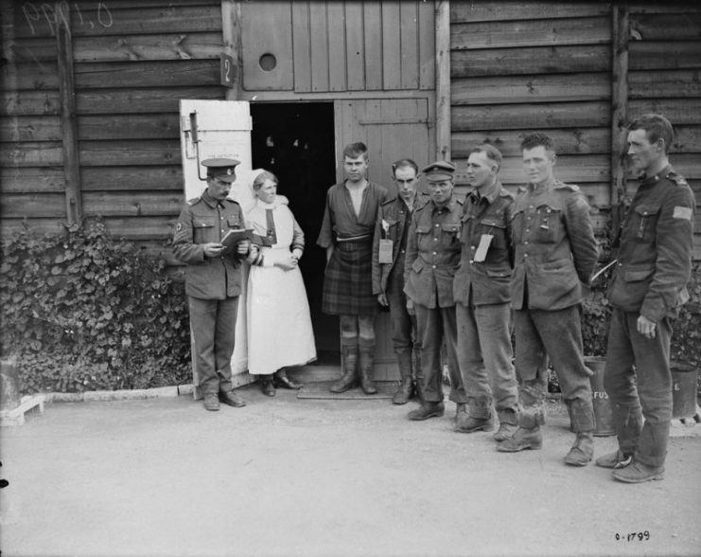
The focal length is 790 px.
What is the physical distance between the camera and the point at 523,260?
498 cm

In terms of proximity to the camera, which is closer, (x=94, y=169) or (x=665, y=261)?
(x=665, y=261)

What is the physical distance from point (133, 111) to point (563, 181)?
3.90 meters

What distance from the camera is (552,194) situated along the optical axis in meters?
4.91

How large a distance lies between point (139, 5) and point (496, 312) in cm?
434

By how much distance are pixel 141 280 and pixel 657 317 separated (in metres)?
4.54

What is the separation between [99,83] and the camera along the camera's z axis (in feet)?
23.7

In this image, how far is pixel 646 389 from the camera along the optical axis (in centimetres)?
452

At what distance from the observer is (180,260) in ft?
20.4

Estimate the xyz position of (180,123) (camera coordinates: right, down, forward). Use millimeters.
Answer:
(-1432, -1301, 6656)

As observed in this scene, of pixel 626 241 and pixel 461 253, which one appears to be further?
pixel 461 253

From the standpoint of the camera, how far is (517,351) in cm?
514

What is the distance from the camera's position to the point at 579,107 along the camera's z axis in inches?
268

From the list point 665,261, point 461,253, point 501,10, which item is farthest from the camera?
point 501,10

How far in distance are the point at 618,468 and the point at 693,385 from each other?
1.24 metres

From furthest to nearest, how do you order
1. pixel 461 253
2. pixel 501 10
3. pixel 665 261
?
1. pixel 501 10
2. pixel 461 253
3. pixel 665 261

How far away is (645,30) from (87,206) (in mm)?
5205

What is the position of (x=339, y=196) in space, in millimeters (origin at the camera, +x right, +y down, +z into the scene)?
(-96, -691, 6688)

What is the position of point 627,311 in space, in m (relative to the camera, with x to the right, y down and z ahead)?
(1.59, 0.19, 4.54)

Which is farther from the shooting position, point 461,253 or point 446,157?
point 446,157

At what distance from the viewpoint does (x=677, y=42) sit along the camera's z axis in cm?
673

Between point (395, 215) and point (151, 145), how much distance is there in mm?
2452

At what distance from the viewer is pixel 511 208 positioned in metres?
5.26
